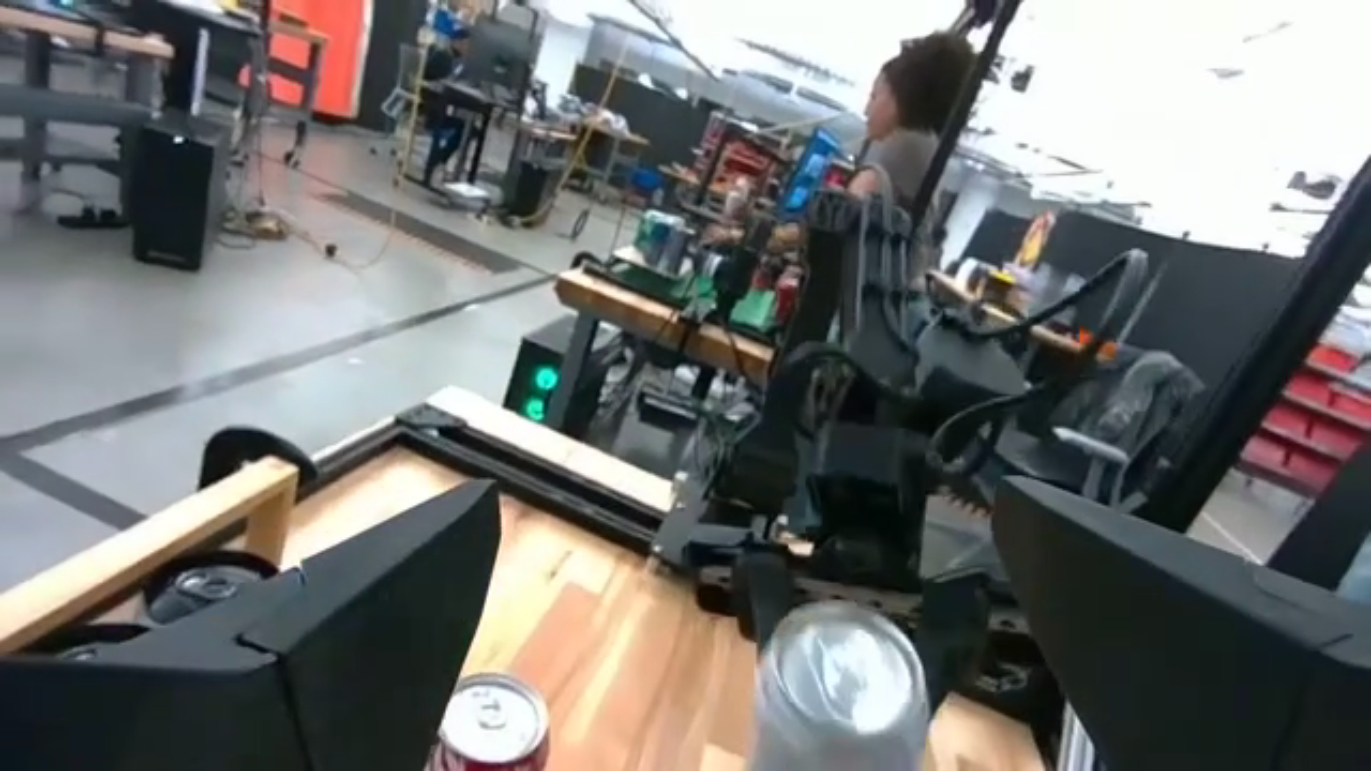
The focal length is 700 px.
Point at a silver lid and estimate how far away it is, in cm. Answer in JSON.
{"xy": [845, 664], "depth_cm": 25.0}
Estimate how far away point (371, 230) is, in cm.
444.6
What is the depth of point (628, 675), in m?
0.574
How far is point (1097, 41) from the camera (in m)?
4.282
